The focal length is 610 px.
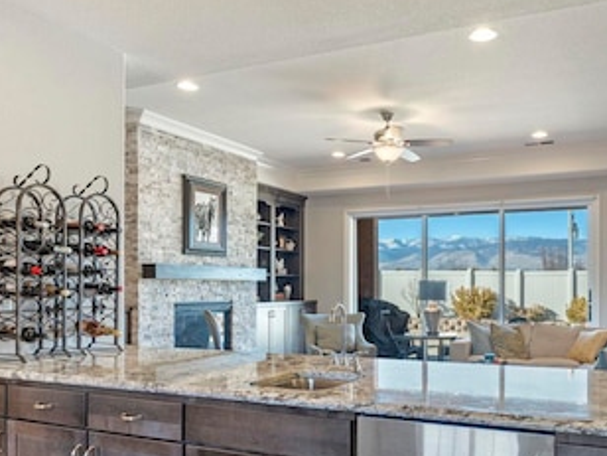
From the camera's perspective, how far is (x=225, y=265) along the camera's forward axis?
6.88 meters

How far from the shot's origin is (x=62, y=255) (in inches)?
131

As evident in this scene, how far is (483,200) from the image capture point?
7550 mm

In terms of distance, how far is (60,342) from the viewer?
3447mm

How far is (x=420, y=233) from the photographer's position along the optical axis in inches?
326

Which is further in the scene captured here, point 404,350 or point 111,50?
point 404,350

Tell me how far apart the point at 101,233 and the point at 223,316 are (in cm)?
349

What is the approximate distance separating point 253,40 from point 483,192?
478 centimetres

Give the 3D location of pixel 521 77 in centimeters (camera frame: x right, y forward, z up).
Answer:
(161, 444, 110)

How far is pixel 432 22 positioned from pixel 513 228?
194 inches

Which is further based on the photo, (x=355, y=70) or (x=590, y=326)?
(x=590, y=326)

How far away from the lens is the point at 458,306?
20.2ft

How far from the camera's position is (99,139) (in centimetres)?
376

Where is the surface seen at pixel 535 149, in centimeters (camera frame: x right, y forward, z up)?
(263, 671, 90)

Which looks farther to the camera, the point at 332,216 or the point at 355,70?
the point at 332,216

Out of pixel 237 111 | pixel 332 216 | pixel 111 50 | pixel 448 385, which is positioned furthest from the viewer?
pixel 332 216

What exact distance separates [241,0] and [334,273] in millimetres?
5817

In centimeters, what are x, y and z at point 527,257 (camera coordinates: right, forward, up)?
(285, 743, -36)

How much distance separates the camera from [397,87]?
4813 mm

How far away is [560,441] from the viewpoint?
1548 mm

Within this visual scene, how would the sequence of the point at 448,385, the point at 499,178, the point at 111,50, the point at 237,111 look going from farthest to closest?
the point at 499,178, the point at 237,111, the point at 111,50, the point at 448,385

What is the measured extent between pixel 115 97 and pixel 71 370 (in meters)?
1.72

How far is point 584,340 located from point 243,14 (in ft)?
14.5
